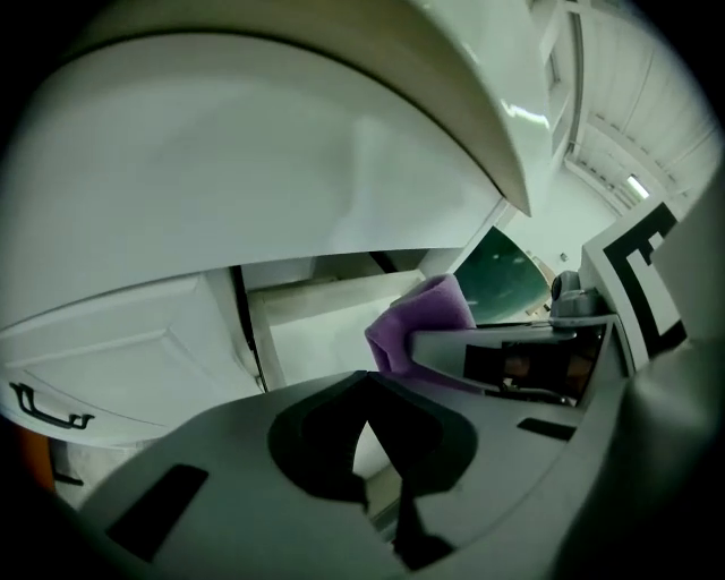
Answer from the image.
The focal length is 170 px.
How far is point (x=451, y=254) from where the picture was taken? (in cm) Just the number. 25.1
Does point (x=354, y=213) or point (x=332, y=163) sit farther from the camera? point (x=354, y=213)
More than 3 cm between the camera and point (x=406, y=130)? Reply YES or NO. YES
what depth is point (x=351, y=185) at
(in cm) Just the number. 7.4
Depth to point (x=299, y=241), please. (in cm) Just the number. 8.4
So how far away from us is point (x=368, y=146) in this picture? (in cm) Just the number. 6.2
